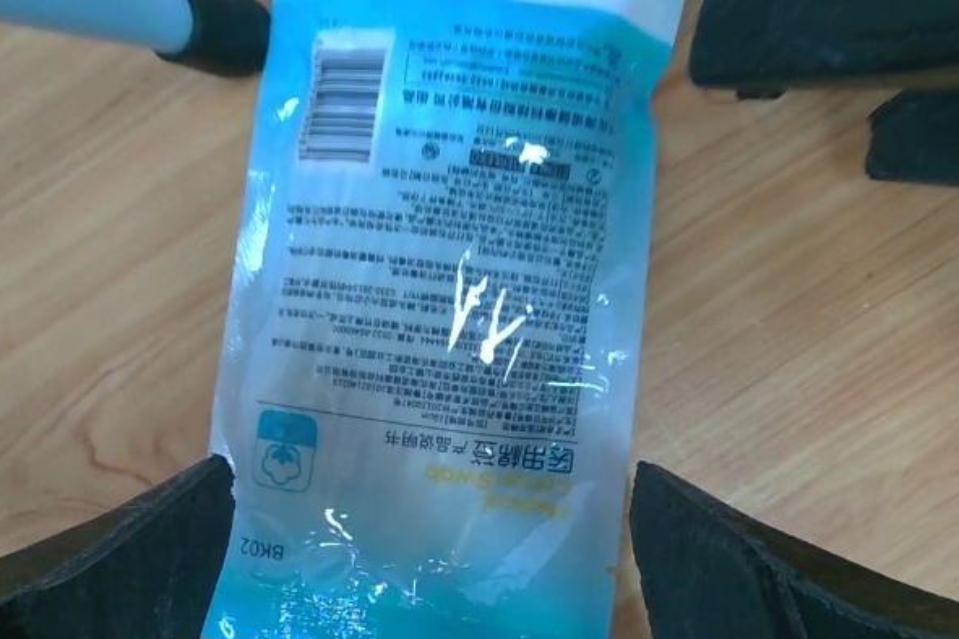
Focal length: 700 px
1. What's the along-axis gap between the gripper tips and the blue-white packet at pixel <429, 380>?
1.6 cm
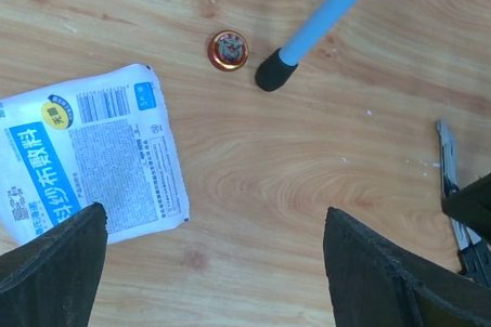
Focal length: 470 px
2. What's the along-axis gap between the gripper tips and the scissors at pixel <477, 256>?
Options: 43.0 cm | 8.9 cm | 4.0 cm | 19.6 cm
8.9 cm
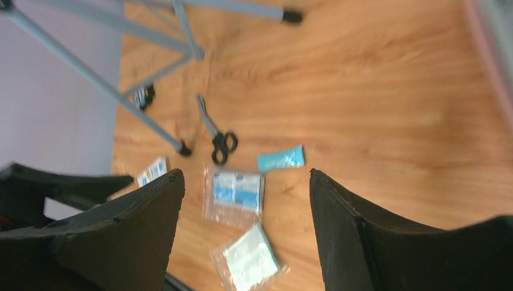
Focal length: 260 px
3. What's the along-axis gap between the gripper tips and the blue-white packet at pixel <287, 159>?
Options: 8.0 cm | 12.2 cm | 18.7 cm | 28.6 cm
12.2 cm
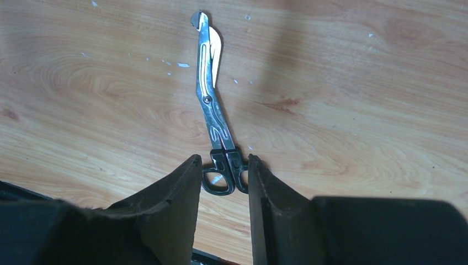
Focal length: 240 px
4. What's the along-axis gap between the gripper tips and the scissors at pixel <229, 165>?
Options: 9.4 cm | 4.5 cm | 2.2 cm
2.2 cm
